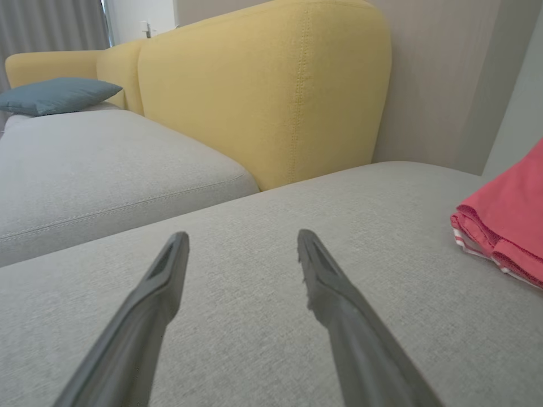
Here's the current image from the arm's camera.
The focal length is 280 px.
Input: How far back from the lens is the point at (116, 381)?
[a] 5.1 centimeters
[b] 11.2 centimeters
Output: a
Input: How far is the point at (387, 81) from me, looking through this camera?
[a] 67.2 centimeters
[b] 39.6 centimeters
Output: a
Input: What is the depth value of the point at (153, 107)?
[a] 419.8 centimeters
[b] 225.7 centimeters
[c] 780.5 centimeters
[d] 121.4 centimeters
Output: d
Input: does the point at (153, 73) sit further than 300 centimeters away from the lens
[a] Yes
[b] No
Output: b
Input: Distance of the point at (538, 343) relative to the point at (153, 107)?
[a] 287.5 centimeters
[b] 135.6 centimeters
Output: b
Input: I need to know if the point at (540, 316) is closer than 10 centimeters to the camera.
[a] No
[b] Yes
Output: a
